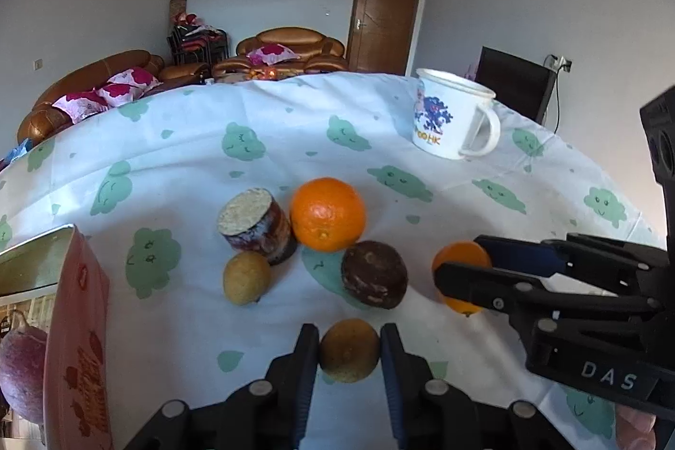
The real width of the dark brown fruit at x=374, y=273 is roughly four centimetres.
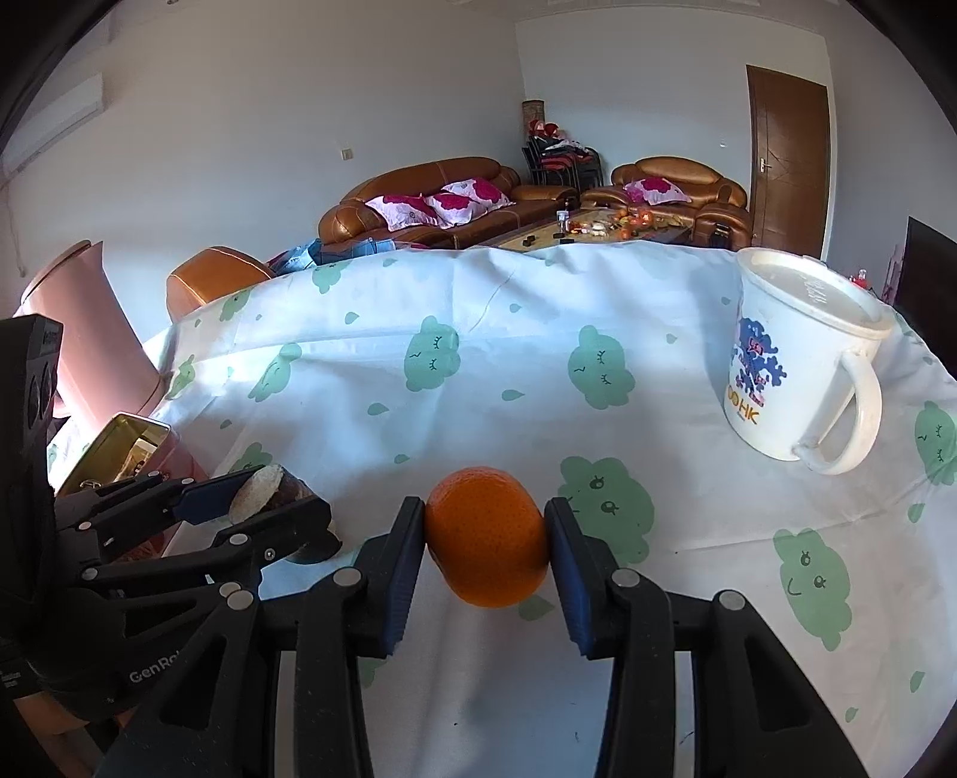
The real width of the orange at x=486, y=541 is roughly three centimetres.
